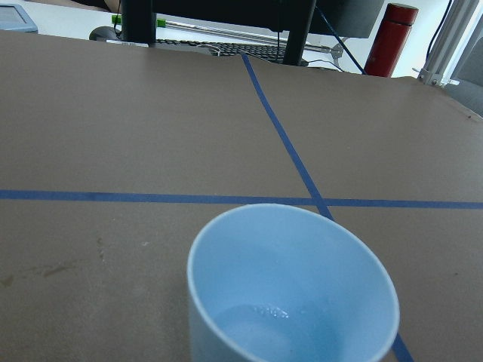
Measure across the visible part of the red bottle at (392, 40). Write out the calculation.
True size ≈ 6.1 cm
Edge pixels: (376, 35), (404, 45)
Size in the image = sqrt((404 - 376)^2 + (45 - 35)^2) = 30 px
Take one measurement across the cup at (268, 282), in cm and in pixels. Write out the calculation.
True size ≈ 7.5 cm
Edge pixels: (187, 282), (392, 282)
Size in the image = 392 - 187 = 205 px
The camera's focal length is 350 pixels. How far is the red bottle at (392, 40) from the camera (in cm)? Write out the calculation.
Depth = focal length * true size / size in the image = 350 * 6.1 / 30 = 71.2 cm
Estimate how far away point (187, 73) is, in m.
0.52
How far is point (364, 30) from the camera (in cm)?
82.5
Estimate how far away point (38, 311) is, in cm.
18.4
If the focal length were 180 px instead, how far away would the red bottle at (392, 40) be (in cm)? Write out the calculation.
Depth = focal length * true size / size in the image = 180 * 6.1 / 30 = 36.6 cm
